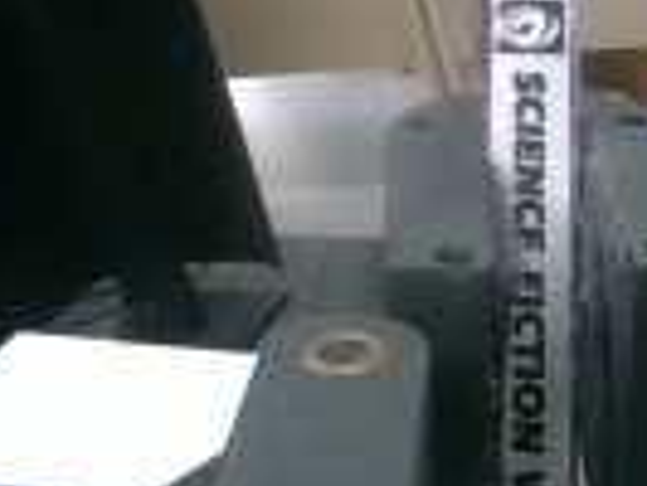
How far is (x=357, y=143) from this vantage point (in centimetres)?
245.6

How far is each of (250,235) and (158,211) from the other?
16.6 cm

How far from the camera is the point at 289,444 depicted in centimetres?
6.4

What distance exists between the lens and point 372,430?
6.4 centimetres

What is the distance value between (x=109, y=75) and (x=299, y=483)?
1644mm

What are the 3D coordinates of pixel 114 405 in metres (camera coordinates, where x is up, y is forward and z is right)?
(-0.088, 0.619, -0.114)

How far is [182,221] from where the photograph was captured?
1768mm

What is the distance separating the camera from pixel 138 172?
174.4 centimetres

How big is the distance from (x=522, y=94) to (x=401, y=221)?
0.019m

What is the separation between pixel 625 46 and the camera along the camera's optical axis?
162.0cm

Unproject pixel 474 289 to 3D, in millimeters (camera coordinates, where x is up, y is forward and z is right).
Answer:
(-3, 77, 11)

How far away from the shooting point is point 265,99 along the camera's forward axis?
286.5cm

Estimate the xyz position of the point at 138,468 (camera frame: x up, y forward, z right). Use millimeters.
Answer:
(-112, 563, -91)

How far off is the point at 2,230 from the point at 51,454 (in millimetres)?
1201

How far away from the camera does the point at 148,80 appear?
5.340 ft

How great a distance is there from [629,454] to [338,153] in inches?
93.78

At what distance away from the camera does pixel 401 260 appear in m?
0.079
